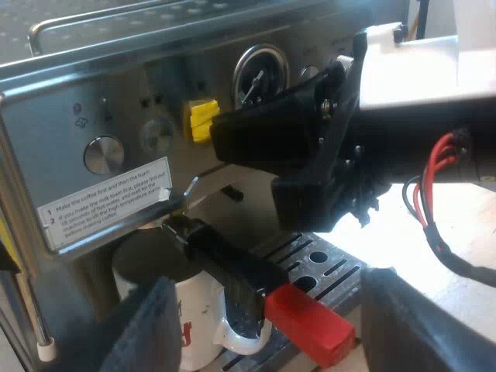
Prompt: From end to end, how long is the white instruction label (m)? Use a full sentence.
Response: Along its longest axis, the white instruction label measures 0.070 metres.

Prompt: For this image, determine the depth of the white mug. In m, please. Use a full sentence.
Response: From the viewpoint of this photo, the white mug is 0.349 metres away.

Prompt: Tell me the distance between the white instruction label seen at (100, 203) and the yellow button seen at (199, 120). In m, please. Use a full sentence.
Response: From the white instruction label to the yellow button it is 0.069 metres.

